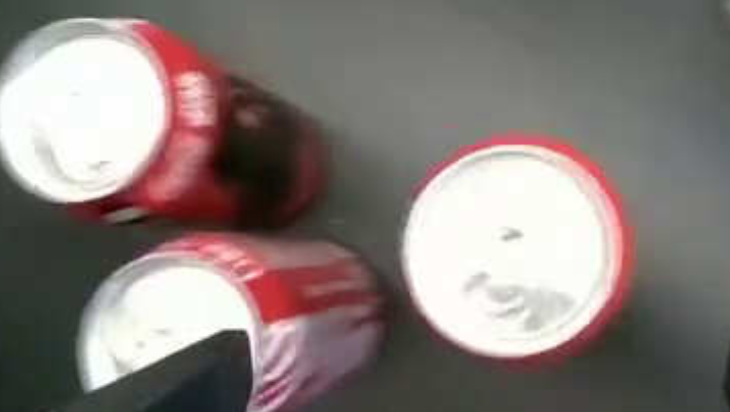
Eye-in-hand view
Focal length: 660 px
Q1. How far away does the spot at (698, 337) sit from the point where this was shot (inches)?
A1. 10.3 in

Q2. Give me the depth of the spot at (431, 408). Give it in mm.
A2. 292 mm

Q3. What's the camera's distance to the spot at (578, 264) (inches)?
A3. 6.7 in

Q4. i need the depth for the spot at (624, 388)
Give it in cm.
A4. 26.8 cm

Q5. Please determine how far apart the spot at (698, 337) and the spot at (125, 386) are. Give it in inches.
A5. 9.7 in

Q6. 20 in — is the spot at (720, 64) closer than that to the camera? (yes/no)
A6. Yes

